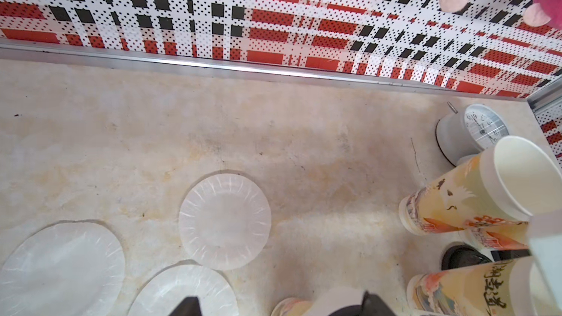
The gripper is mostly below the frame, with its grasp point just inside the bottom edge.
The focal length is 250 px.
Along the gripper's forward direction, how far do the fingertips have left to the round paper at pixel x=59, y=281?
12.8 cm
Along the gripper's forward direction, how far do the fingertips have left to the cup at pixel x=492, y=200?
15.2 cm
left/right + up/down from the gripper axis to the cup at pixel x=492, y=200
21.6 cm right, 5.8 cm down
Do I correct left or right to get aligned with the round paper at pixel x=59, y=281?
Left
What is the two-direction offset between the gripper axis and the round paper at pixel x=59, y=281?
23.8 cm left, 14.0 cm down
